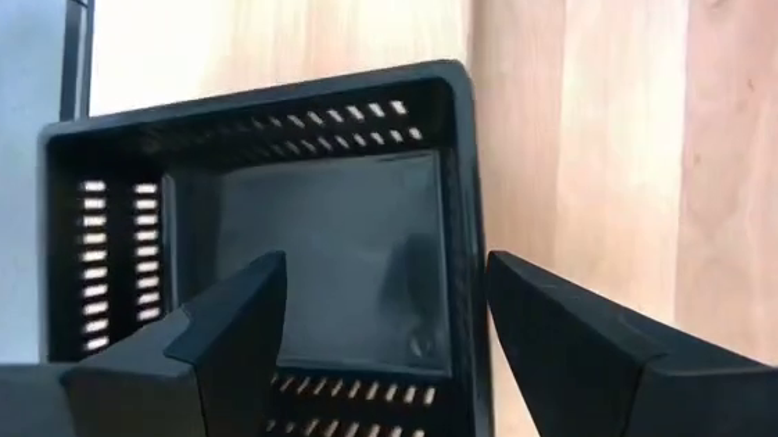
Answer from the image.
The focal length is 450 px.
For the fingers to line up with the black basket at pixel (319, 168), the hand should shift 0.9 in left.
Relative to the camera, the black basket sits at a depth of 8.2 in.
